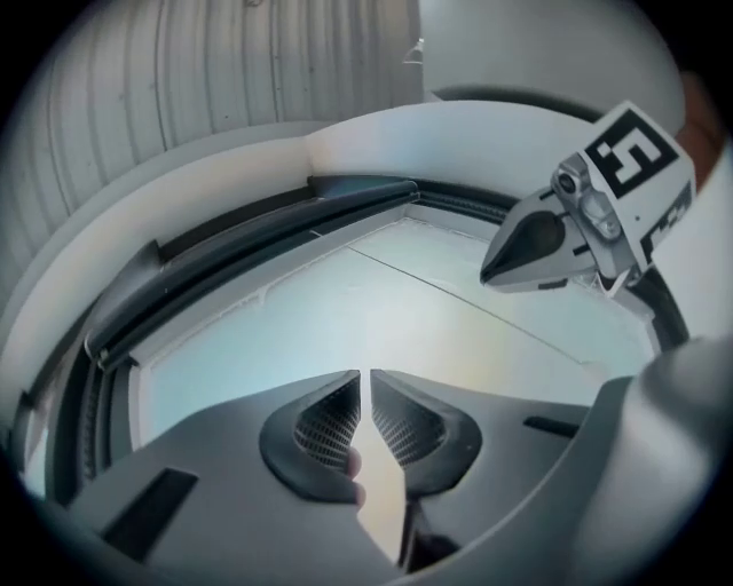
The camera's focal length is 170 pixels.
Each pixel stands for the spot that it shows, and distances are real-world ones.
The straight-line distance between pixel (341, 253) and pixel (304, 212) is 120 mm.
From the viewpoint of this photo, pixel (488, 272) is 149 mm away.
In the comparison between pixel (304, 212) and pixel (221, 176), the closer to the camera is pixel (304, 212).
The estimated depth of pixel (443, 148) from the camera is 397 mm.
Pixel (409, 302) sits 251 mm from the camera.
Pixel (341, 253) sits 376 mm from the camera.
